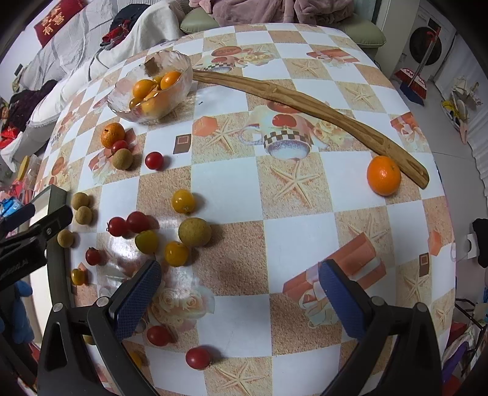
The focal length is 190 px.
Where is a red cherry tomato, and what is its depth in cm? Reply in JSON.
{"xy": [117, 226], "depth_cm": 16.0}
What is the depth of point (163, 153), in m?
0.194
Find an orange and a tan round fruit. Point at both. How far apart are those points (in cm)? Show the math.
Orange: pixel (383, 174), depth ≈ 13.2 cm
Tan round fruit: pixel (194, 231), depth ≈ 14.2 cm
Offset in the image plane ≈ 17.5 cm
Depth offset = 14.2 - 13.2 = 1.0 cm
Distance = sqrt(offset in the image plane^2 + depth offset^2) = sqrt(17.5^2 + 1.0^2) = 17.5 cm
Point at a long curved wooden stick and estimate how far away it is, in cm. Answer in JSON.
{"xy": [375, 140], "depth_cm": 15.8}
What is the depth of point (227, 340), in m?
0.136
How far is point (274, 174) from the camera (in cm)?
17.1
